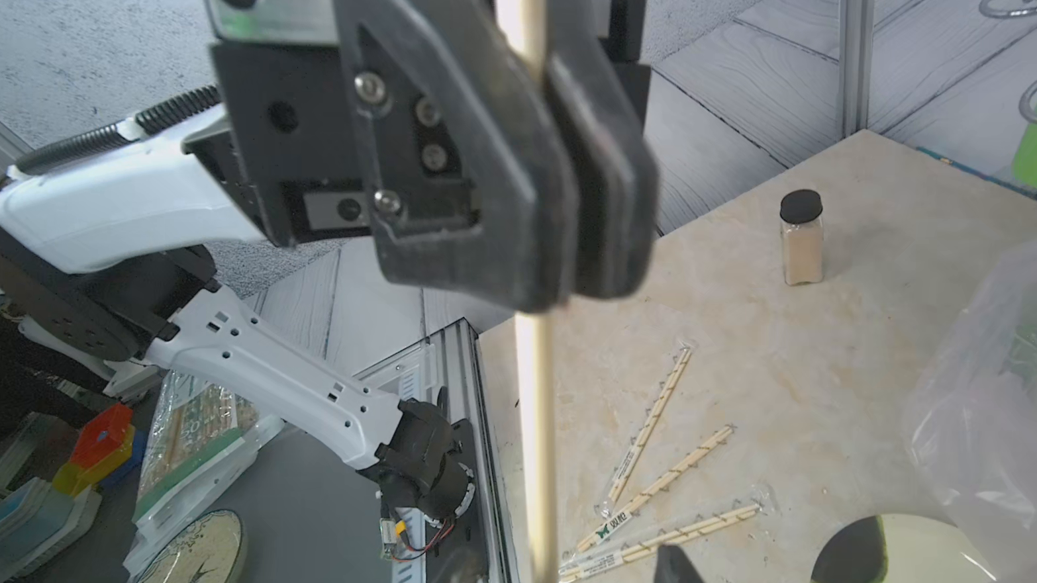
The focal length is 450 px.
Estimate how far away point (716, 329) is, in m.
0.551
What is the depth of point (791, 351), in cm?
49.4
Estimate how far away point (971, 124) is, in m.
0.563
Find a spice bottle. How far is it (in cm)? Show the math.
Pixel: (799, 206)
Endpoints: (800, 190), (803, 282)
Size in pixels = sqrt((803 - 800)^2 + (282 - 190)^2) = 92 px
Real size ≈ 10.6 cm
Depth = focal length * real size / size in pixels = 450 * 10.6 / 92 = 51.8 cm
